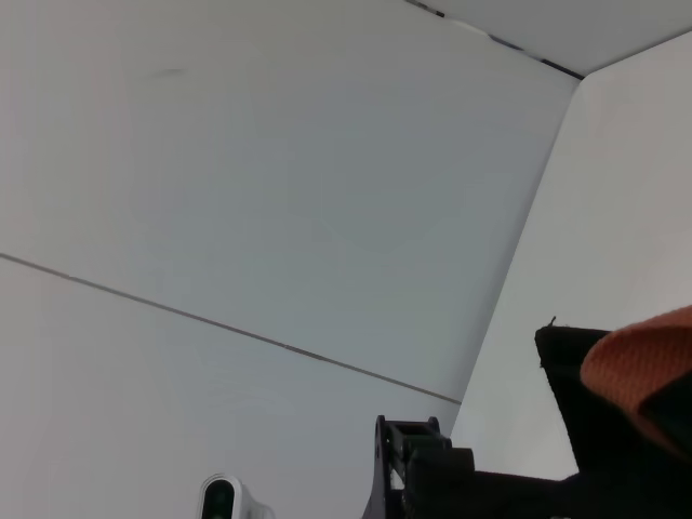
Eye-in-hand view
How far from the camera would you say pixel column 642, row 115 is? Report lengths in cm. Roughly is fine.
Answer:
59 cm
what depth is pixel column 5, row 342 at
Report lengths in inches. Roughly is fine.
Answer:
26 in
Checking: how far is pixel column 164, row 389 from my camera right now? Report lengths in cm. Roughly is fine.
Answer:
69 cm
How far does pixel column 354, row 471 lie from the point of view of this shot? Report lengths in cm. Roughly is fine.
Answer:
74 cm
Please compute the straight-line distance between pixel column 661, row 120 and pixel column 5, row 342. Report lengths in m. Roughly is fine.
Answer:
0.65 m
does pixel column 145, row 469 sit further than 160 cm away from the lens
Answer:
no
